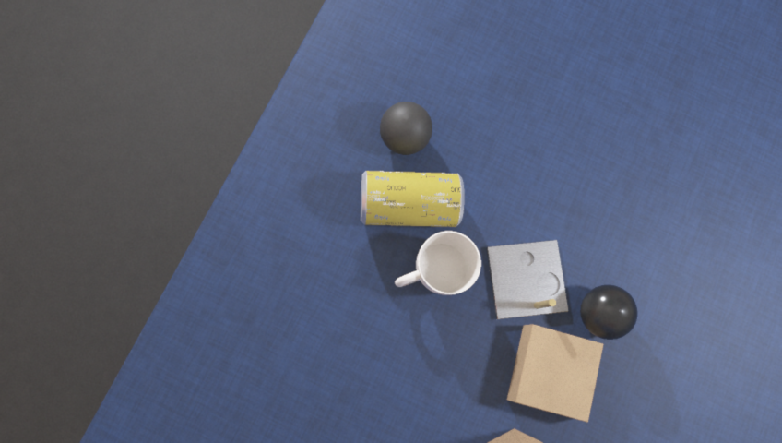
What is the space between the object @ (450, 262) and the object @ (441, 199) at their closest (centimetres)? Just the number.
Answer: 1.2
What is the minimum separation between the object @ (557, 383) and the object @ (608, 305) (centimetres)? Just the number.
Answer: 0.7
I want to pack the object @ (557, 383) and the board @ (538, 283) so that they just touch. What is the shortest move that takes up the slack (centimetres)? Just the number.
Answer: 1.1
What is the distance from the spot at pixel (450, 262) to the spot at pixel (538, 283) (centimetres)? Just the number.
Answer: 11.5
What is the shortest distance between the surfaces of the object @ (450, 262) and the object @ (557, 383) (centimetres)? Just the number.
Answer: 8.9
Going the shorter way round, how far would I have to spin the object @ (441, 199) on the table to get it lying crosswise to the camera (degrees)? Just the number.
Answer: 1
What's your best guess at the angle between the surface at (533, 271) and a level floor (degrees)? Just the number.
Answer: 1
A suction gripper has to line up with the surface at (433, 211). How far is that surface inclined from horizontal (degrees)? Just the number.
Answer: 39
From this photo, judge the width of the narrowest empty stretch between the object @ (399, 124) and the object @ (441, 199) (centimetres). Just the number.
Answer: 2.5
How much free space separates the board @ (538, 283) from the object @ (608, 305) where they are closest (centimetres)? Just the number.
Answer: 1.5
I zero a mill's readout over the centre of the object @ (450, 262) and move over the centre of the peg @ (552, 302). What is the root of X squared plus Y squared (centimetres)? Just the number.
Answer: 12.8
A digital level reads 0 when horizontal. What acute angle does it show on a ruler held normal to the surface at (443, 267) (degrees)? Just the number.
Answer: 90
